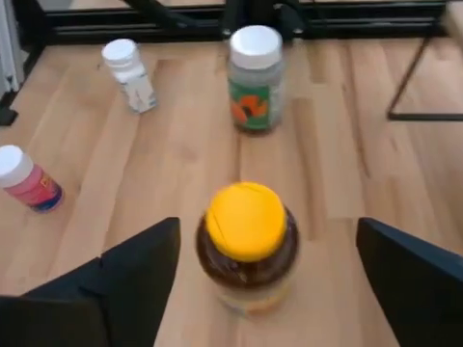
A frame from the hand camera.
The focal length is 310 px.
Q: What's the planar correction from the current tool axis to the yellow cap at [245, 240]?
A: 0.9 centimeters left and 4.8 centimeters down should do it.
Q: The yellow cap at [245, 240]: how far in front of the fingers, along the direction the hand points?
A: 6.9 centimeters ahead.
